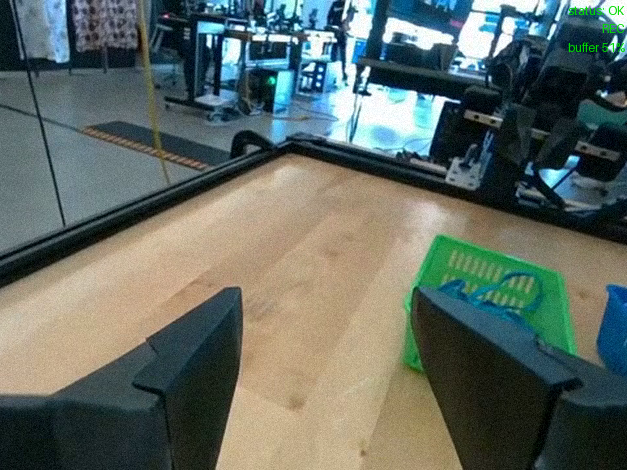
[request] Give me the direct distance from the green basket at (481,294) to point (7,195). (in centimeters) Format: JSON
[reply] {"answer_cm": 276.2}
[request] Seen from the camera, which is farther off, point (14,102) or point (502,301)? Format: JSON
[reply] {"answer": "point (14,102)"}
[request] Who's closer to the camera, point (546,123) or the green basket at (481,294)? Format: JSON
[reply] {"answer": "green basket at (481,294)"}
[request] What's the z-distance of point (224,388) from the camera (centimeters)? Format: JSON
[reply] {"answer_cm": 8.7}
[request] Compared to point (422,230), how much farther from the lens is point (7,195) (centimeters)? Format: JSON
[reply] {"answer_cm": 177.9}
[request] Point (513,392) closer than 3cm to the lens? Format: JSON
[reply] {"answer": false}
